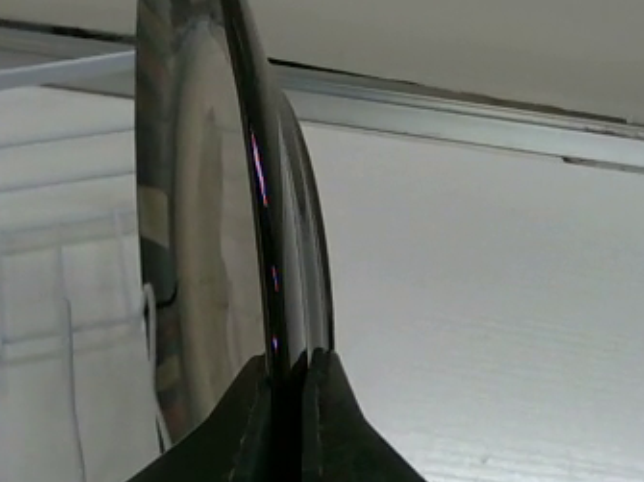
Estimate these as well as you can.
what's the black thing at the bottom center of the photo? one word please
gripper

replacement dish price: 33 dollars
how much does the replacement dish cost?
it costs 33 dollars.

Looking at this photo, what's the depth of the point at (602, 281)? No need to be exact.
The camera is 41 centimeters from the point at (602, 281).

whats closer to the camera the round dark-rimmed cream plate located at (212, 154) or the point at (420, 204)
The round dark-rimmed cream plate located at (212, 154) is closer to the camera.

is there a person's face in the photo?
no, there's no face in view.

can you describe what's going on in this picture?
a black gripper is holding a round, shiny, dark-rimmed object that's seen nearly edge-on. there's a plain white surface on the right, and white wire-like bars over a white background on the left.

